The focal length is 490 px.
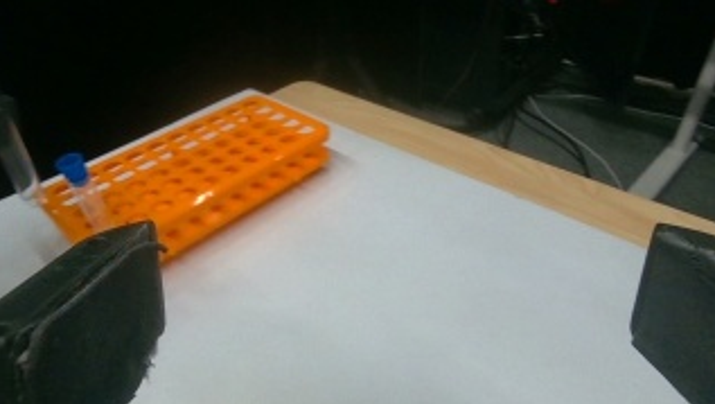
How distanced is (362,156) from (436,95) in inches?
48.11

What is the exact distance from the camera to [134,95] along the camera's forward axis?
1030mm

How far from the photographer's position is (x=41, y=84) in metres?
0.853

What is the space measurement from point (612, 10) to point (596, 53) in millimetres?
165

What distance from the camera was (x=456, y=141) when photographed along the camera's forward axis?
574 mm

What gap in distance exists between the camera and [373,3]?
1.556 meters

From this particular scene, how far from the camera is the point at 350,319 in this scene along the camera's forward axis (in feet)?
1.148

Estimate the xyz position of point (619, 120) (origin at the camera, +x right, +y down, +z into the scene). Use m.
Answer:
(0.955, -0.296, 1.813)

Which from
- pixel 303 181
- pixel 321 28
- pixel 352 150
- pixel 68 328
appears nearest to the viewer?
pixel 68 328

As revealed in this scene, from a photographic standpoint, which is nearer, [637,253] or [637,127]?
[637,253]

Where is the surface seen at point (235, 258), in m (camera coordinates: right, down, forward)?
(-0.101, 0.047, 0.405)

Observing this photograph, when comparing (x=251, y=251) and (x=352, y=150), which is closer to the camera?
(x=251, y=251)

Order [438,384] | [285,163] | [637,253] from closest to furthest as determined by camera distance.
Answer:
[438,384] → [637,253] → [285,163]

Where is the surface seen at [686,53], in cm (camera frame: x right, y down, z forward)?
(120.6, -54.5, 182.5)

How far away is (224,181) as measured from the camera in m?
0.411

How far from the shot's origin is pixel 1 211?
472mm

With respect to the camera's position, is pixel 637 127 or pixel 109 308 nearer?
pixel 109 308

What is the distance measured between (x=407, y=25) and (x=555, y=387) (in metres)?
1.427

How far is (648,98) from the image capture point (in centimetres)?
192.0

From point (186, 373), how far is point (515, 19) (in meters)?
1.733

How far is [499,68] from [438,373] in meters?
1.523

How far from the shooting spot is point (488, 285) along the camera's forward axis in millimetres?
370

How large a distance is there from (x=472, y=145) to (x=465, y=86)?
3.751 ft
